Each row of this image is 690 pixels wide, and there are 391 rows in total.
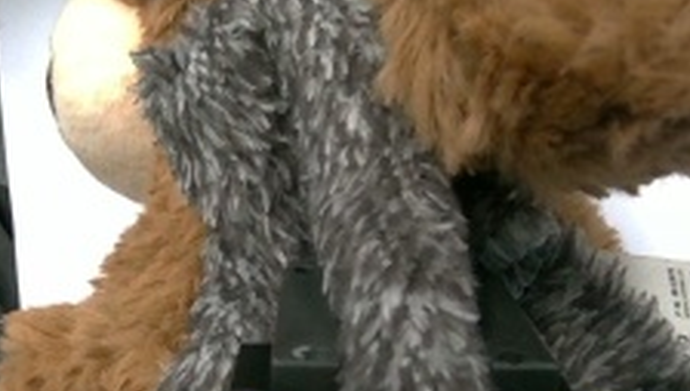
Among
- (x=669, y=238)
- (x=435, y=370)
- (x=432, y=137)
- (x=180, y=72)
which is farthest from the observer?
(x=669, y=238)

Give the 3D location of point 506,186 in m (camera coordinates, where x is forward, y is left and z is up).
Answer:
(0.106, -0.025, 0.001)

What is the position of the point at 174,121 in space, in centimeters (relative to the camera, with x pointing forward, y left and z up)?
(12.6, 3.2, 1.4)

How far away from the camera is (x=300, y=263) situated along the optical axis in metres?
0.102

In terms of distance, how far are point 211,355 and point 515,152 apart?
0.053 metres

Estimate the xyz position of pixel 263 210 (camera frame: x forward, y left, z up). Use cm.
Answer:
(11.2, 1.4, -0.3)

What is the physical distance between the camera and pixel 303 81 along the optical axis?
0.108m

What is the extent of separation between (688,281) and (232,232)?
16.3cm

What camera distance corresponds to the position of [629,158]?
89 millimetres

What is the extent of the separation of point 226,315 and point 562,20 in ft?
0.208

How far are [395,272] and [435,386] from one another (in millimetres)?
16

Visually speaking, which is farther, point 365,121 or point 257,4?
point 257,4

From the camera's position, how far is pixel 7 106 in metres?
0.293

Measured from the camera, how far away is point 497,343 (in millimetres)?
81

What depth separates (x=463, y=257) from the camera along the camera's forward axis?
8.5 cm

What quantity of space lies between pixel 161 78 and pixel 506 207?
69 millimetres

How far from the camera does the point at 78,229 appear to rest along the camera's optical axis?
0.815 ft

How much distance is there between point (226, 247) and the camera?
0.114m

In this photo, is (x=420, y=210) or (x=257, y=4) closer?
(x=420, y=210)

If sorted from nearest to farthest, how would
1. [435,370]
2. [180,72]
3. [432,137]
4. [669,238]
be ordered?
[435,370] → [432,137] → [180,72] → [669,238]

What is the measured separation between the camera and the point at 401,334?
0.075 meters

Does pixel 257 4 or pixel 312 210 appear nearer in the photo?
pixel 312 210
